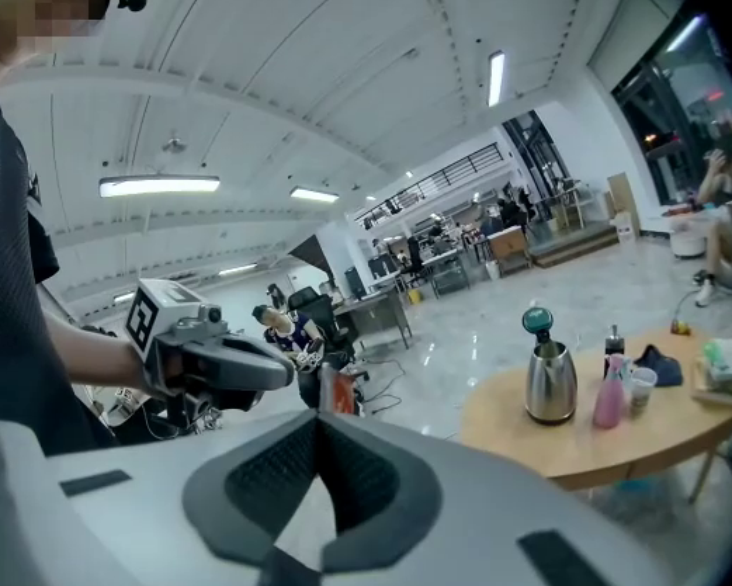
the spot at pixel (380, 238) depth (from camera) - 207.2 inches
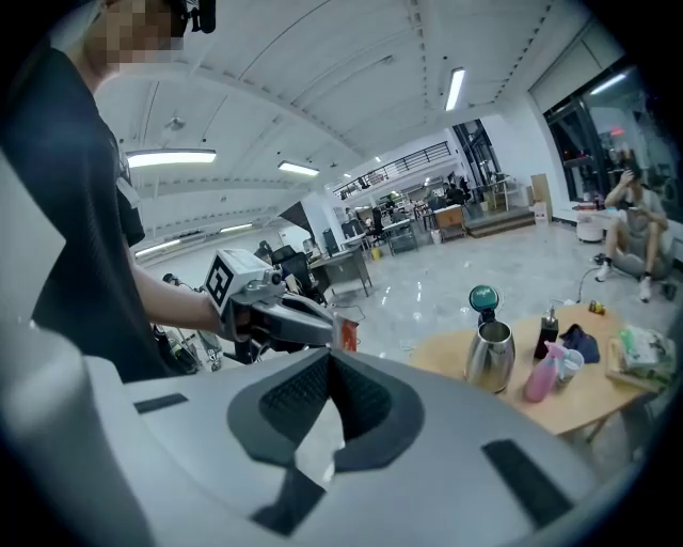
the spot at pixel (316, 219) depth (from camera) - 188.4 inches
